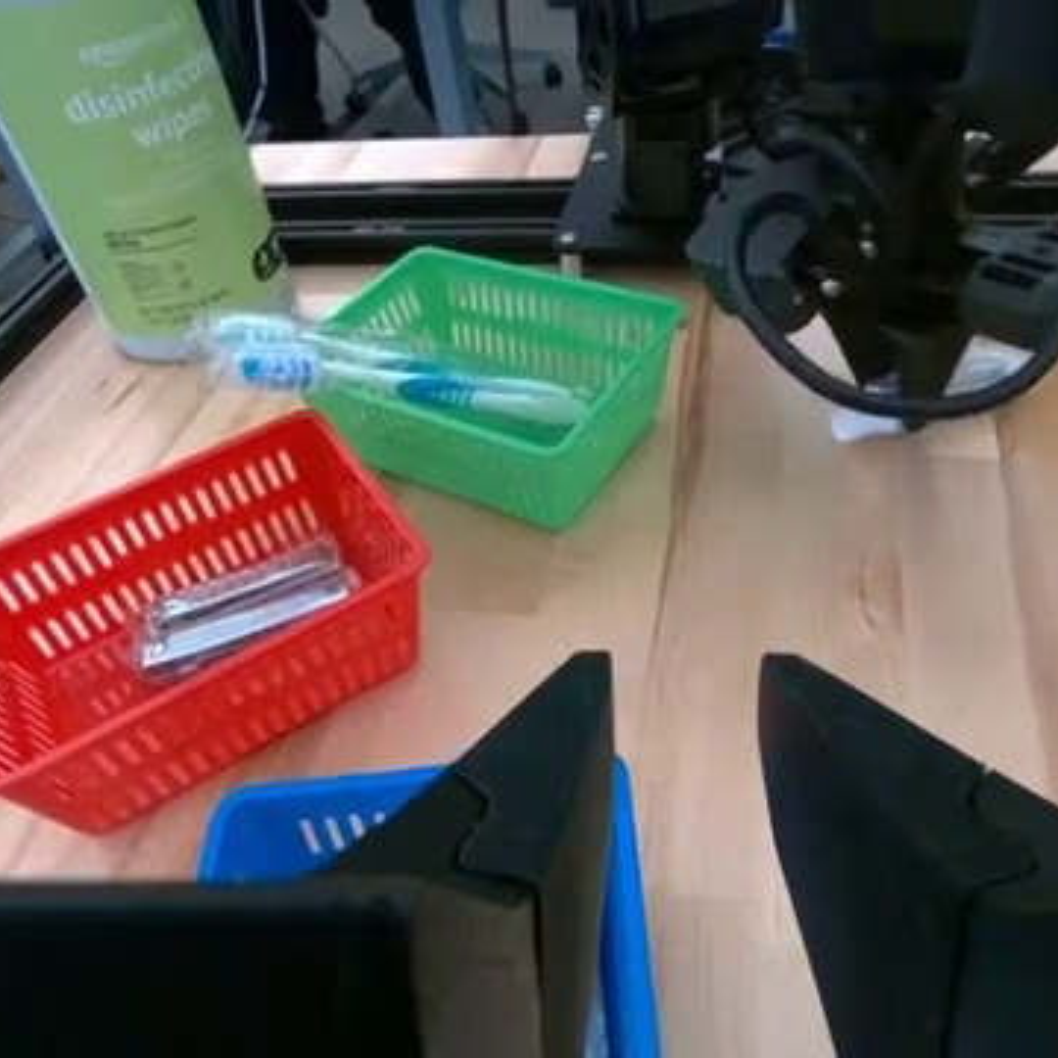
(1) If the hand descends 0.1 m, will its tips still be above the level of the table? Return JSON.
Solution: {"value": true}
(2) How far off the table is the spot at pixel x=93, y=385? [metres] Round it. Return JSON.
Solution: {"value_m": 0.00}
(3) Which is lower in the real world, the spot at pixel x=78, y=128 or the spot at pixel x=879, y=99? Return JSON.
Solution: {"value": "spot at pixel x=78, y=128"}
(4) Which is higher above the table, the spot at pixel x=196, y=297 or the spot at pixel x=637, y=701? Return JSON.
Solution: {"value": "spot at pixel x=196, y=297"}
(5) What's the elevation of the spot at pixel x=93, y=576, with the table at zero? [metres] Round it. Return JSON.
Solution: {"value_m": 0.03}
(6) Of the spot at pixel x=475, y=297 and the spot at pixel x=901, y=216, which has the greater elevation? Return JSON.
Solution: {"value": "spot at pixel x=901, y=216"}
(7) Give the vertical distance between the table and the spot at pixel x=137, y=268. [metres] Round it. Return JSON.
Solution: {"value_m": 0.06}
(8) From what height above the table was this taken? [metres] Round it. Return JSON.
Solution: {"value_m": 0.28}
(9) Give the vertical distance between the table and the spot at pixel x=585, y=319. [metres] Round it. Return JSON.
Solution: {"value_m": 0.04}
